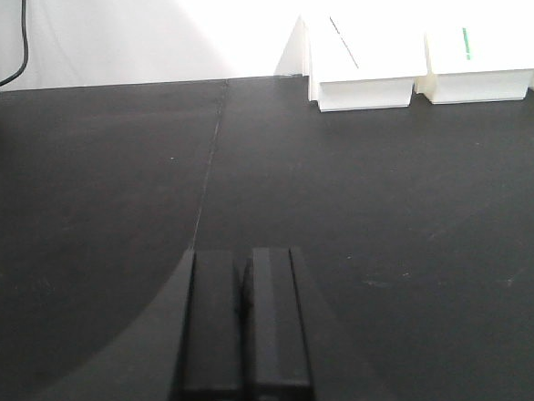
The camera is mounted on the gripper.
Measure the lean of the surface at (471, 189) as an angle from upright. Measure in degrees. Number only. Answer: 90
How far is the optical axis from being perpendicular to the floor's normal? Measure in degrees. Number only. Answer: 32
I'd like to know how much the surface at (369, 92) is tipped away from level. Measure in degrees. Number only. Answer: 82
